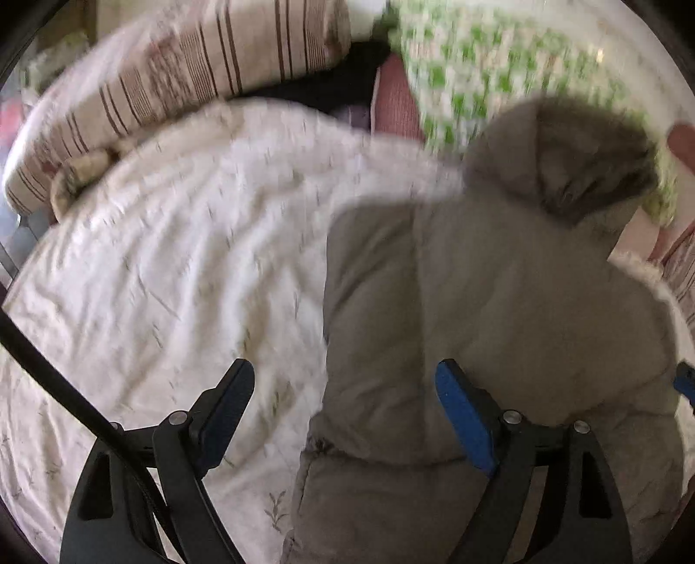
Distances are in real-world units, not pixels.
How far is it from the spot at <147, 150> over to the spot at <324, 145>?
26.0 cm.
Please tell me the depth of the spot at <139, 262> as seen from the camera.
20.0 cm.
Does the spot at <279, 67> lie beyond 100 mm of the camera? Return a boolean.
True
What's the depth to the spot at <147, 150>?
26.2 cm.
